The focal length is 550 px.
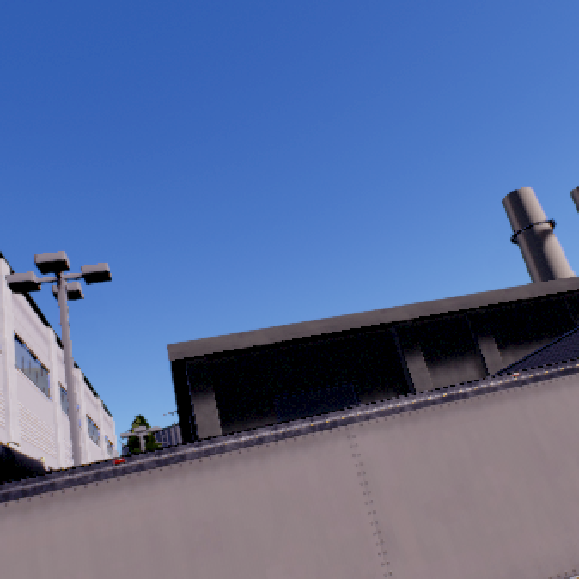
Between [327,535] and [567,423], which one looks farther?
[567,423]

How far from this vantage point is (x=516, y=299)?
27.6m

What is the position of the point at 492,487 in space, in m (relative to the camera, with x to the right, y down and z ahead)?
(2.72, 2.66, 7.12)

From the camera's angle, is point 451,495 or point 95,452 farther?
point 95,452

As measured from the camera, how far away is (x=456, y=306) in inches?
1057

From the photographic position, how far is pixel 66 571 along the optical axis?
239 inches

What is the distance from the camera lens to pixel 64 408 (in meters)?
31.9

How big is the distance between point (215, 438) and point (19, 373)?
19.3 m

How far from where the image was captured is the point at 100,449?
42219 millimetres

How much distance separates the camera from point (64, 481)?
6.43m

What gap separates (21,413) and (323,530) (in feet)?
64.0

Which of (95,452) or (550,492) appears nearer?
(550,492)

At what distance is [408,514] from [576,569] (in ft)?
7.68

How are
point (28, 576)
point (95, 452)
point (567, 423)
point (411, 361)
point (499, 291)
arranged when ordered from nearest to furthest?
point (28, 576) → point (567, 423) → point (411, 361) → point (499, 291) → point (95, 452)

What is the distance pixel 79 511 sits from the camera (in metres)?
6.33

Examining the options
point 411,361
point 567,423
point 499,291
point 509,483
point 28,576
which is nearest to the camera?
point 28,576

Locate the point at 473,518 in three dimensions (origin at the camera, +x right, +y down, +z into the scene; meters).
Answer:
(2.40, 2.98, 6.92)

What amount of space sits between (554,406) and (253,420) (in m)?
17.7

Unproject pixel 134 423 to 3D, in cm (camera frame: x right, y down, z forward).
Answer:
(-1104, 983, 4006)

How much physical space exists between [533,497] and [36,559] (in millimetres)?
6136

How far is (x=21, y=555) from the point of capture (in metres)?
6.07

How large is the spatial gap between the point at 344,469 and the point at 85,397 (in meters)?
35.7

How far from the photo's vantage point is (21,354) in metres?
24.5
